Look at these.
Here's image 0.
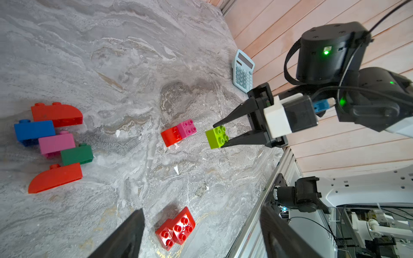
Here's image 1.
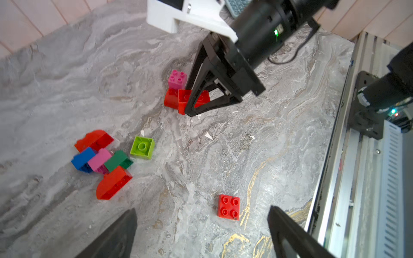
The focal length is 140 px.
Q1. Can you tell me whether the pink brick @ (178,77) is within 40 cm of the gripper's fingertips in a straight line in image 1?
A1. Yes

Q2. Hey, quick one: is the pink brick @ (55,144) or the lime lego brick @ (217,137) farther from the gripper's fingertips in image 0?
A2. pink brick

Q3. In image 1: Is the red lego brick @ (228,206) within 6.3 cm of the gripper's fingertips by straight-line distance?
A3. No

